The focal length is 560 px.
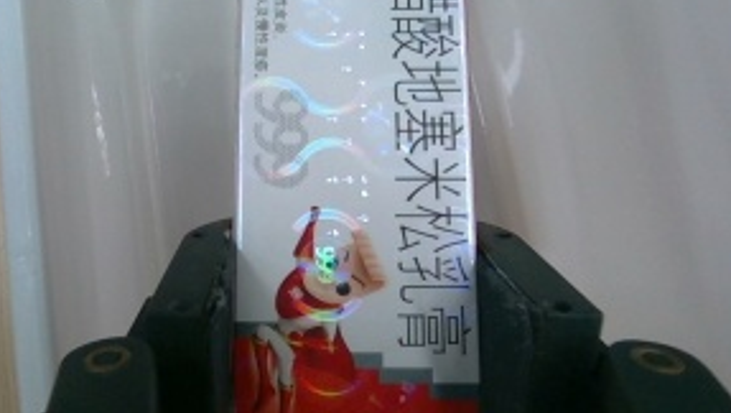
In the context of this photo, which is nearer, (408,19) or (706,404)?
(706,404)

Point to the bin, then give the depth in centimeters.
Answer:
(625,118), 28.9 centimeters

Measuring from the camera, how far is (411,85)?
10.1 centimetres

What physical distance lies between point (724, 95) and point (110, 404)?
33.2 cm

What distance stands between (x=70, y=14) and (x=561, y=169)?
23.9 centimetres

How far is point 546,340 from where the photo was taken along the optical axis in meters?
0.07

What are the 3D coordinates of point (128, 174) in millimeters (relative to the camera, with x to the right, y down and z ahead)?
(-103, -14, 231)

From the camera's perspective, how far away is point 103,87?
9.34 inches

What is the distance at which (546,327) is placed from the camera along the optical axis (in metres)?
0.07

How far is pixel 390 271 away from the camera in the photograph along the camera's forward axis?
92 mm

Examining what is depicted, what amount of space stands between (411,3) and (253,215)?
0.05 m

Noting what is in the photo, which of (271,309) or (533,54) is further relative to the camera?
(533,54)

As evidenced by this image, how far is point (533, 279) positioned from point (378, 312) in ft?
0.08

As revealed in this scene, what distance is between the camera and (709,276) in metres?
0.28

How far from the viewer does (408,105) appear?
0.327 ft

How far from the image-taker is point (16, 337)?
0.21 m

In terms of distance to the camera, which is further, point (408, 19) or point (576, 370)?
point (408, 19)

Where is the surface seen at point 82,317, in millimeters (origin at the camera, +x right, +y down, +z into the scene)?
(-116, 46, 214)
